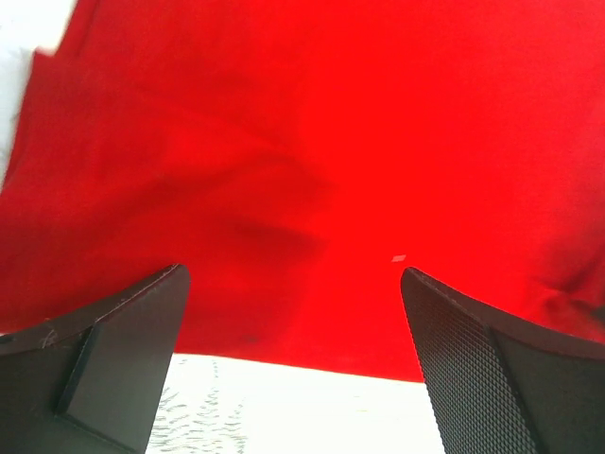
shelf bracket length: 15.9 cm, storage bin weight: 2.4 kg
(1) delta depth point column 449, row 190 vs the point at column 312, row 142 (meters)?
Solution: about 0.049 metres
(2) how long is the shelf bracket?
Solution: the shelf bracket is 15.9 cm long.
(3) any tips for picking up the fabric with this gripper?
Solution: pinch an edge or fold gently
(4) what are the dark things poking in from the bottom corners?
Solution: they're the two fingers of the gripper.
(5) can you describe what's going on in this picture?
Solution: a piece of bright red fabric is spread out over a white surface, with some soft folds and shadows on its left side. two dark gripper fingers reach in from the bottom corners, and the gap between them is open.
